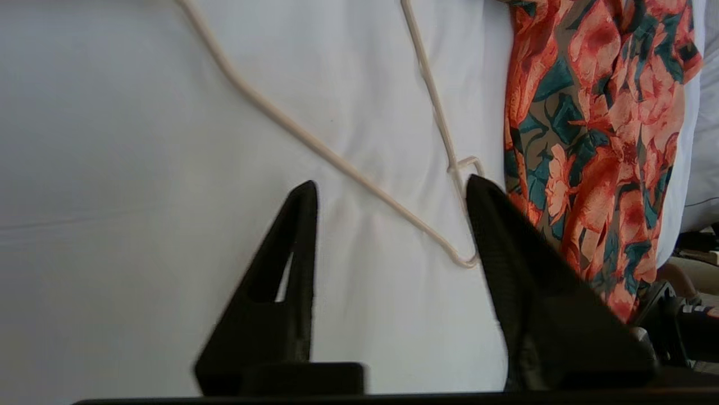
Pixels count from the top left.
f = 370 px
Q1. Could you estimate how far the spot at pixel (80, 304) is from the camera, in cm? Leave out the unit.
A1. 9.4

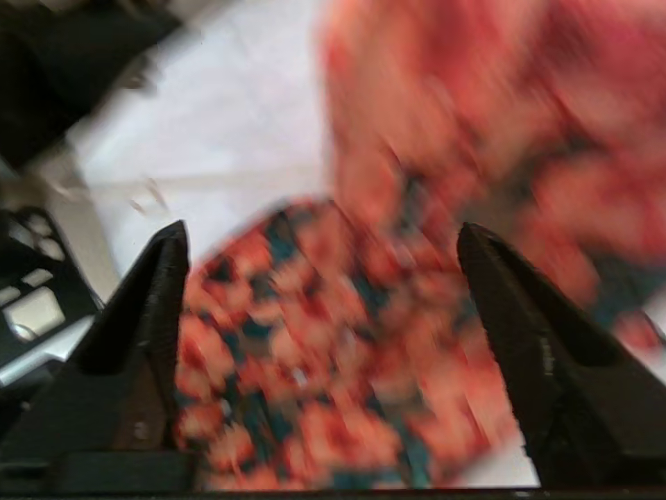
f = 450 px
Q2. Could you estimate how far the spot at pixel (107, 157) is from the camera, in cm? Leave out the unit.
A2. 65.5

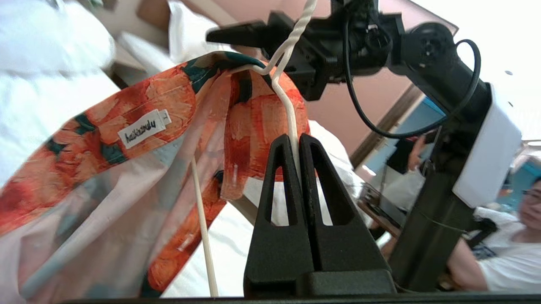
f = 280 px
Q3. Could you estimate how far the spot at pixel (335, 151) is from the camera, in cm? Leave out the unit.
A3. 175.5

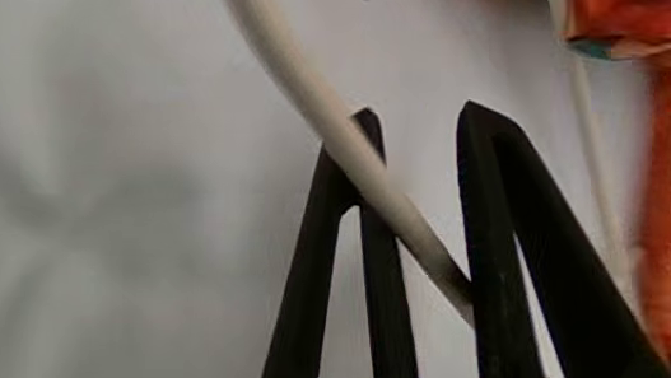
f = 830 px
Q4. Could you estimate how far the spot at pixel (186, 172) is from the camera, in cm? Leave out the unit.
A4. 14.0

